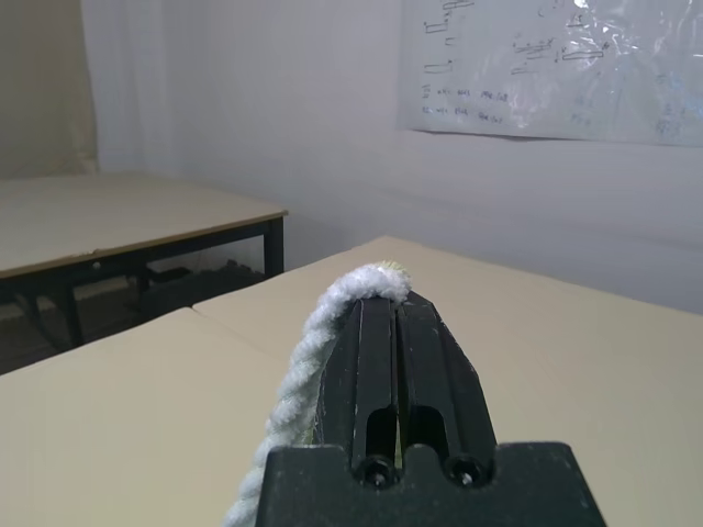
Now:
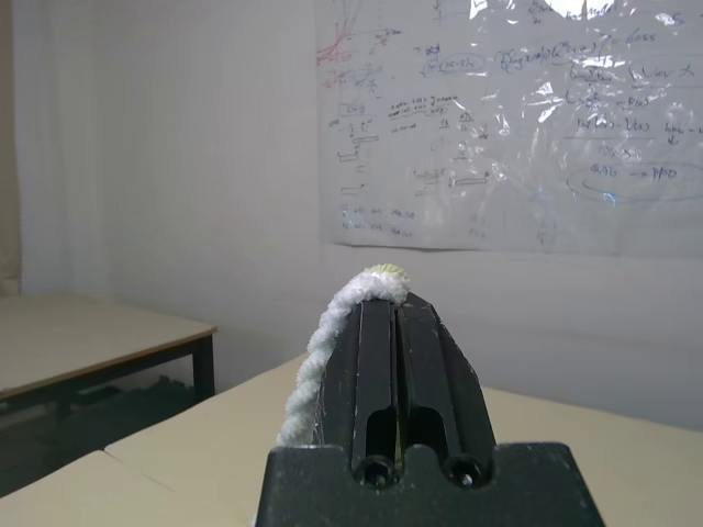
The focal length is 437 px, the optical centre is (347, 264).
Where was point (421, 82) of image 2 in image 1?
out of view
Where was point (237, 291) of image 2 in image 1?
[305, 178]
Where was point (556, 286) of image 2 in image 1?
[668, 184]
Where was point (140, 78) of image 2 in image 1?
out of view
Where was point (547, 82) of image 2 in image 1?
out of view
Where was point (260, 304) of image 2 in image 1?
[329, 193]
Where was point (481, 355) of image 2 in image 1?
[563, 256]
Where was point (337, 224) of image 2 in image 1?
[417, 107]
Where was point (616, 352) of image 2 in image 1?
out of view
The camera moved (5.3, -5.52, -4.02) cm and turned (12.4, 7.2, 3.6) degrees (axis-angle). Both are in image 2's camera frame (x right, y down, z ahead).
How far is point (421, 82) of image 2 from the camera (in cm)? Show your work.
In image 1: out of view, so can't triangulate
Estimated depth ≈ 122.7 cm
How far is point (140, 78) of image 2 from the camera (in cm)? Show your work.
In image 1: out of view, so can't triangulate
Estimated depth ≈ 183.2 cm
